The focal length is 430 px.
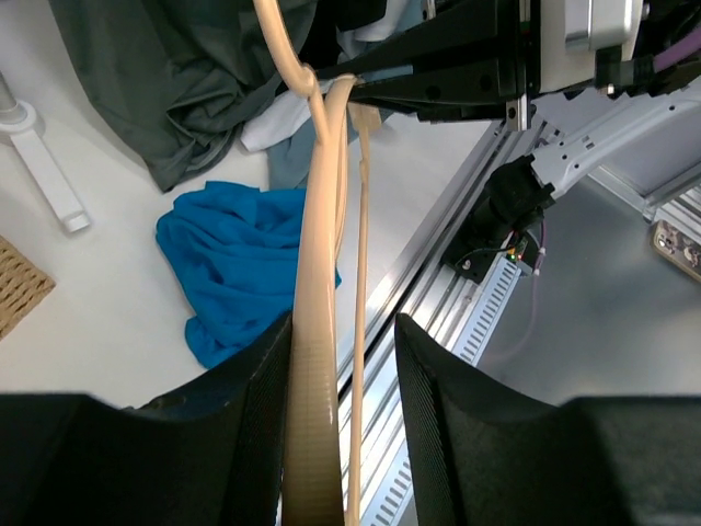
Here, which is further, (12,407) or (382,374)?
(382,374)

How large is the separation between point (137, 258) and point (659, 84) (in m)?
0.549

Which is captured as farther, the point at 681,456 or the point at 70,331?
the point at 70,331

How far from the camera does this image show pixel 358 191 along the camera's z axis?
2.117 ft

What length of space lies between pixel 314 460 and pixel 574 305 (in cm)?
66.5

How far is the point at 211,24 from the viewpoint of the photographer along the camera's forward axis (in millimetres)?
553

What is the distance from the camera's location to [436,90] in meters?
0.239

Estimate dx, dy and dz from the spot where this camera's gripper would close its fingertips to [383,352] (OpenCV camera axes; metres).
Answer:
(0.043, 0.092, 0.410)

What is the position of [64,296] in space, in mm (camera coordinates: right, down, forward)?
(-335, 34, 491)

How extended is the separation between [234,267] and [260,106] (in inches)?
10.11

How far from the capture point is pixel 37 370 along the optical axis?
456 millimetres

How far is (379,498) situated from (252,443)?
0.476m

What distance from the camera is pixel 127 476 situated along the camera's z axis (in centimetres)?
4.1

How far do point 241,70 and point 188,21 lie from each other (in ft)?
0.280

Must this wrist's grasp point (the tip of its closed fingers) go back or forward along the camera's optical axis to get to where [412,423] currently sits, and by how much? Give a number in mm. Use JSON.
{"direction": "back", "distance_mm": 44}

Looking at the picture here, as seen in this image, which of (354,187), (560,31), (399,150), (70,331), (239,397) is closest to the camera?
(239,397)

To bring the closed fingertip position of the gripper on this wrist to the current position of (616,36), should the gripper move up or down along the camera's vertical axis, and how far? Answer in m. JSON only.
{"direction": "up", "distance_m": 0.108}

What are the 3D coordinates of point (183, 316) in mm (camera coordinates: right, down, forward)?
(-204, 60, 516)

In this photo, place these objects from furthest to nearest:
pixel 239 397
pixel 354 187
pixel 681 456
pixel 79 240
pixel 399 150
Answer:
pixel 399 150 → pixel 354 187 → pixel 79 240 → pixel 239 397 → pixel 681 456

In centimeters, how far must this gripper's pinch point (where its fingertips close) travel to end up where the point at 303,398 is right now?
3.8

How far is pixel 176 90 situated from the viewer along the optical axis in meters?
0.608

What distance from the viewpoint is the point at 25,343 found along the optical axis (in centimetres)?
46.3

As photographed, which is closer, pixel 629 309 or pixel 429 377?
pixel 429 377

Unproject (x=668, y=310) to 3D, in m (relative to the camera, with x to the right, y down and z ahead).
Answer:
(0.533, 0.074, 0.711)

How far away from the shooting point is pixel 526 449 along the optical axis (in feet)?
0.150

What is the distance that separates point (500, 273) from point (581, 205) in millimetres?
242

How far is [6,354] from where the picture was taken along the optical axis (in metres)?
0.454
